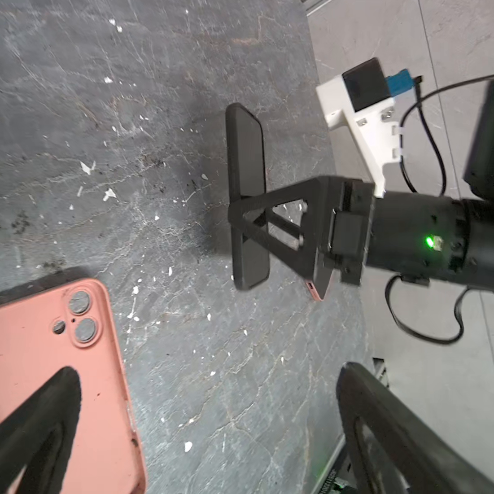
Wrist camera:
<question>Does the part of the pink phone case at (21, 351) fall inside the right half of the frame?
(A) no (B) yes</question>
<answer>(A)</answer>
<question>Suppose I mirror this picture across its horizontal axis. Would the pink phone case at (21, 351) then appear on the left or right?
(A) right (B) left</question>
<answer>(B)</answer>
